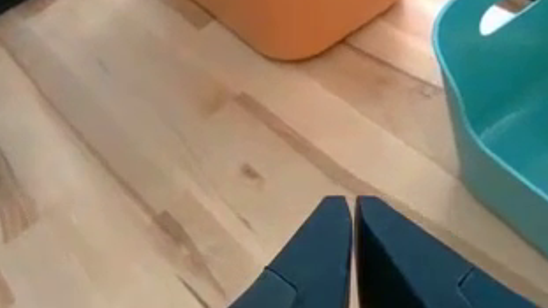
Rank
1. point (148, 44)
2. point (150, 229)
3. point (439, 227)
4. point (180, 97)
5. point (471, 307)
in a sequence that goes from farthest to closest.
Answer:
point (148, 44) → point (180, 97) → point (150, 229) → point (439, 227) → point (471, 307)

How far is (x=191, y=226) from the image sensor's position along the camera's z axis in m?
0.40

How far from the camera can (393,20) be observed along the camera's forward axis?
1.598 feet

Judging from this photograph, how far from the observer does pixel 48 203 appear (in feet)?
1.44

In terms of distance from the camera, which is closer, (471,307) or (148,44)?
(471,307)

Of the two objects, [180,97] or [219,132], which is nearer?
[219,132]

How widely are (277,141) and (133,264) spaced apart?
132mm

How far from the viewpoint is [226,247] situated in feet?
1.26

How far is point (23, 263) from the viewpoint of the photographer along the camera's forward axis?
0.41 m

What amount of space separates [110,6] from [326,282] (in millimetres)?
568

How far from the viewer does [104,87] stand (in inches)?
20.03

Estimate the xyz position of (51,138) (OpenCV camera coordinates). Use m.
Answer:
(-0.182, -0.014, 0.482)

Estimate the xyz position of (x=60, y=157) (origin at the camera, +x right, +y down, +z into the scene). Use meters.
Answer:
(-0.168, 0.002, 0.466)

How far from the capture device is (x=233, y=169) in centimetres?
42.3

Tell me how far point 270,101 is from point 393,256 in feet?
1.25

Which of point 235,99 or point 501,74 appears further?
point 235,99

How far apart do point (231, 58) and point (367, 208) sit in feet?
1.36

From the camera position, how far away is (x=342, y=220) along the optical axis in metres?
0.09

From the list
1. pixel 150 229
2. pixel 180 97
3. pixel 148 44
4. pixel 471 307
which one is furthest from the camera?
pixel 148 44

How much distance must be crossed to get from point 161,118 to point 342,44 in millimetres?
162

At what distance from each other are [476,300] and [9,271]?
1.319ft

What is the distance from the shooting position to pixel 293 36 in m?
0.45

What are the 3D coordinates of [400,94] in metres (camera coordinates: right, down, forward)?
(0.097, -0.046, 0.433)
